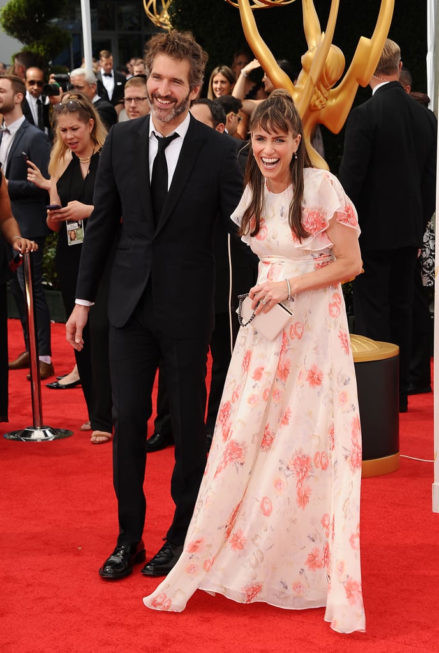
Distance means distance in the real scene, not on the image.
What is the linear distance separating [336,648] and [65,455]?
8.25 ft

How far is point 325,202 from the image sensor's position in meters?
3.04

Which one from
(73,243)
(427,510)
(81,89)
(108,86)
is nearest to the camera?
(427,510)

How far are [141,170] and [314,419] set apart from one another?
1010mm

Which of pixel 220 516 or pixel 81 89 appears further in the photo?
pixel 81 89

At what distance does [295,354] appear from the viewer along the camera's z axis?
3102 mm

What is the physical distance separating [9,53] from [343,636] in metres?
20.5

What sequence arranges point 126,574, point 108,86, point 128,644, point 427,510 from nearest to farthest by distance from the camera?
point 128,644, point 126,574, point 427,510, point 108,86

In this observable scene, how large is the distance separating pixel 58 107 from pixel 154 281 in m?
2.47

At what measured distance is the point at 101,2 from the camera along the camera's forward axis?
23.6 meters

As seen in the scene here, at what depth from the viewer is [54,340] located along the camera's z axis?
8.39 m

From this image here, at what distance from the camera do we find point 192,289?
3264 mm

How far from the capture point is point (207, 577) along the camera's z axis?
124 inches

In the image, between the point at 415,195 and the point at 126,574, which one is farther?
the point at 415,195

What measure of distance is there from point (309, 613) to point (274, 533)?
0.93 feet

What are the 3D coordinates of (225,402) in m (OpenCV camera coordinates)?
(0.02, 0.25, 3.20)

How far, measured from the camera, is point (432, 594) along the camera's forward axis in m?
3.26

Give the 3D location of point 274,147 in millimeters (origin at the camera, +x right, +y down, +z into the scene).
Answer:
(171, -562, 3016)

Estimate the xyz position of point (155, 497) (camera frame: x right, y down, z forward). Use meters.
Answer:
(-0.29, 0.77, 4.32)

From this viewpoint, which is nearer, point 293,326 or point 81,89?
point 293,326

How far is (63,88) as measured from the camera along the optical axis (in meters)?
11.0

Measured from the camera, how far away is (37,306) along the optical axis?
23.1 feet

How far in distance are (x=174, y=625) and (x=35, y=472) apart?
196cm
